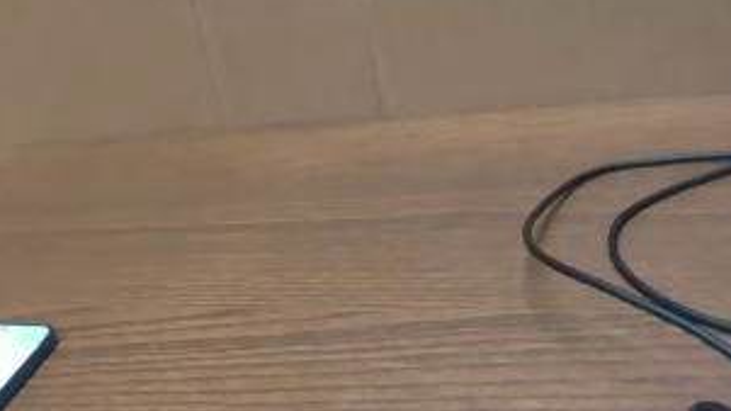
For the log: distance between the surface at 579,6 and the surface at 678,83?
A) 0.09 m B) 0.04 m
A
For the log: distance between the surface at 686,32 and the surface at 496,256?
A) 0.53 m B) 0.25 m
B
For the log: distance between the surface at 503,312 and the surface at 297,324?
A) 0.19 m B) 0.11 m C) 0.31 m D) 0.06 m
B
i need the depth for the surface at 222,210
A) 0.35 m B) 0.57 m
B
